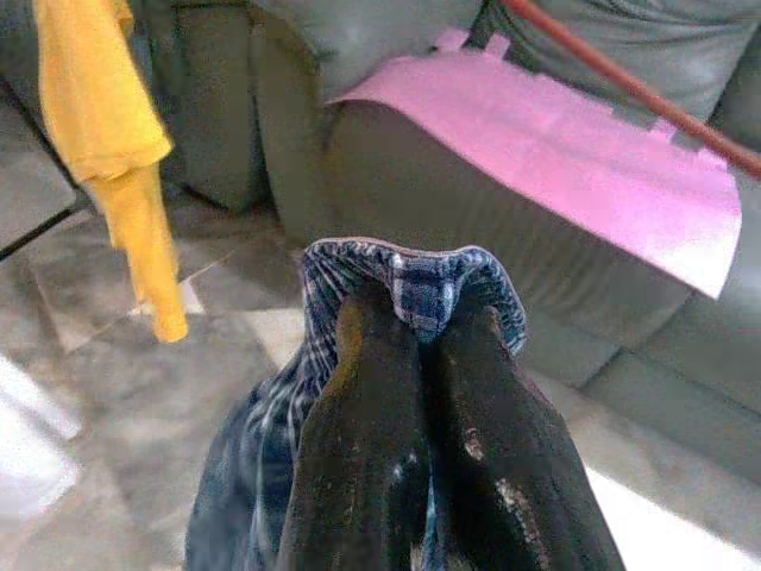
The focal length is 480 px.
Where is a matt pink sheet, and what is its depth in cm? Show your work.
Position in the image: (571, 142)
Edges: (397, 58), (738, 238)
Apparent size = √((738 − 397)² + (238 − 58)²) = 386 px
True size ≈ 51.4 cm
Depth = focal length × true size / apparent size = 480 × 51.4 / 386 = 63.9 cm
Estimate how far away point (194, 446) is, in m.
0.762
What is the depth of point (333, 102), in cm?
68.9
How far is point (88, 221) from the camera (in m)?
1.025
